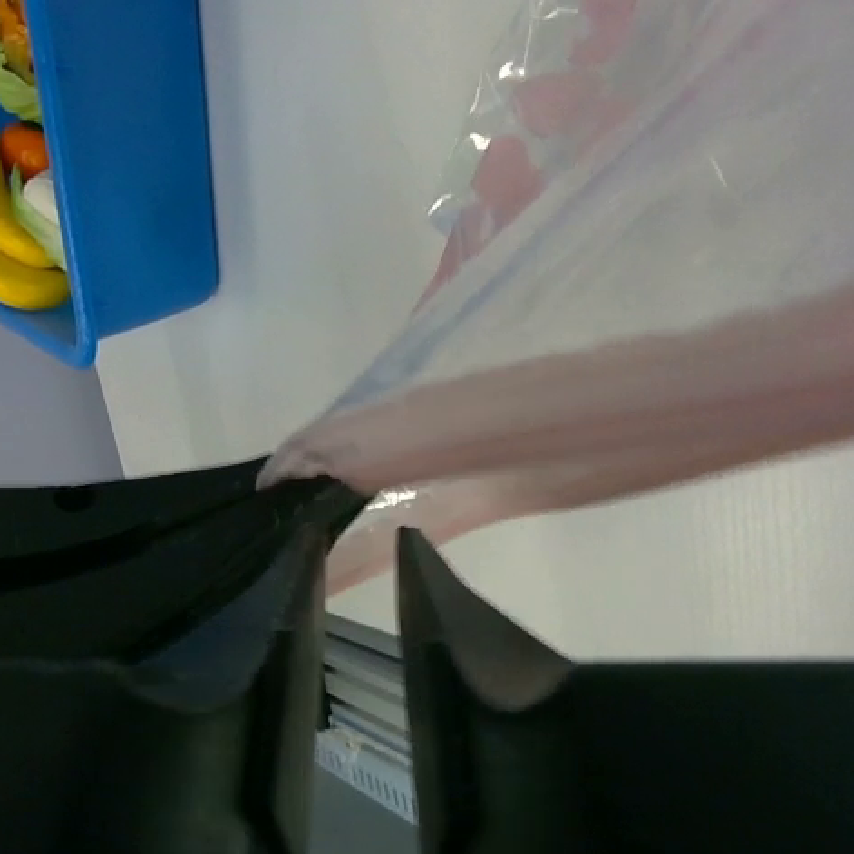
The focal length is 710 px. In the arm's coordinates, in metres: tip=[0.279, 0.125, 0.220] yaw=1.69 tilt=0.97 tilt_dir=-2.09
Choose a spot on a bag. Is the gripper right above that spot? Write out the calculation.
Bag: at (689, 267)
Spot straight below the gripper: (766, 371)
Error right in the image: about -0.032 m
Error up in the image: about 0.038 m
Image right, in the arm's axes = (cos(yaw), sin(yaw)) = (cos(1.69), sin(1.69)) = (-0.119, 0.993)
Image up, in the arm's axes = (-sin(yaw), cos(yaw)) = (-0.993, -0.119)
Move = error right * image right + error up * image up = -0.032 * (-0.119, 0.993) + 0.038 * (-0.993, -0.119) = (-0.034, -0.036) m
Target = tip + move = (0.279, 0.125) + (-0.034, -0.036) = (0.245, 0.089) m
Distance to move = sqrt((-0.034)^2 + (-0.036)^2) = 0.050 m
Lined up (within 0.02 m)? 0.050 >= 0.02, so no
